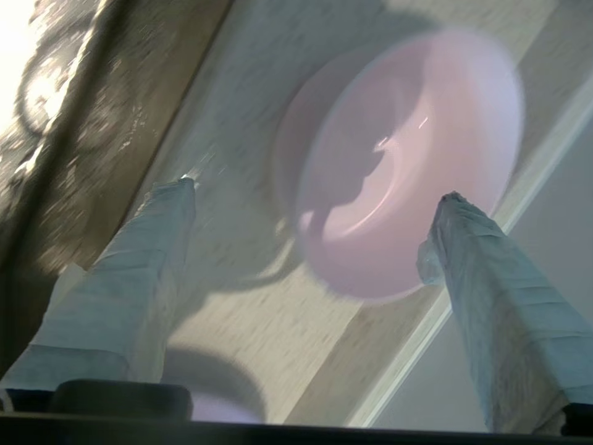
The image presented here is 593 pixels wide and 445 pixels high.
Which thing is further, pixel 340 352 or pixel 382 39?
pixel 340 352

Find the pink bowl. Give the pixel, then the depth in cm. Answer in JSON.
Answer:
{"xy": [405, 160], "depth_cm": 21.7}

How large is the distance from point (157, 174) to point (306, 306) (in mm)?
122

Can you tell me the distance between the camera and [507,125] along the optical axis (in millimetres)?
197

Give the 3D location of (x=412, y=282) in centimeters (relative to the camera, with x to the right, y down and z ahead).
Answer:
(5.9, 3.1, 20.5)

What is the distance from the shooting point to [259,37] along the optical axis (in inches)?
6.54

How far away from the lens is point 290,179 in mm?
191

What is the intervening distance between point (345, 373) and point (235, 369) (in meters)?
0.082

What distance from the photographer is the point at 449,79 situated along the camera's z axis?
19.2 cm

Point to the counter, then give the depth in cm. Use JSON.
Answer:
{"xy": [250, 321], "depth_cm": 22.6}

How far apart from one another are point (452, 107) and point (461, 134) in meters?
0.015

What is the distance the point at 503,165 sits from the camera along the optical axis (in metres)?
0.202

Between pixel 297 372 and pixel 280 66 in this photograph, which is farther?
pixel 297 372

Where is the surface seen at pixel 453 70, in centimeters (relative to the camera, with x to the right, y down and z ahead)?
(7.3, -7.1, 18.8)

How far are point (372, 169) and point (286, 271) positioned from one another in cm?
7.4

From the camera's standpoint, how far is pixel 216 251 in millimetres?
201

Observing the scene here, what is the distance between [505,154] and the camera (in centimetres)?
20.1

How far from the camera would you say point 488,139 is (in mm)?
202
